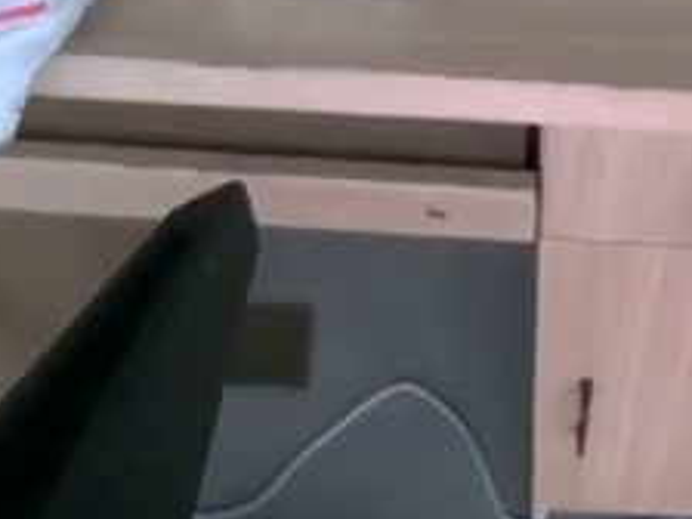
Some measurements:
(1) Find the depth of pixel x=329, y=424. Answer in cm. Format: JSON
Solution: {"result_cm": 116.6}
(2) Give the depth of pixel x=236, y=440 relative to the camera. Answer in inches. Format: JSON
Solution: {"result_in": 46.2}
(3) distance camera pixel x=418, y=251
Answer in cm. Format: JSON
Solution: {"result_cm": 129.8}
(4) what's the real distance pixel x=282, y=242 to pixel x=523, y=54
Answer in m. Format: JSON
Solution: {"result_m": 0.877}
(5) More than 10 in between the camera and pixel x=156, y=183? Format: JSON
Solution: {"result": true}
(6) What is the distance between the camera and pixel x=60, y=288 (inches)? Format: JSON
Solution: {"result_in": 44.2}
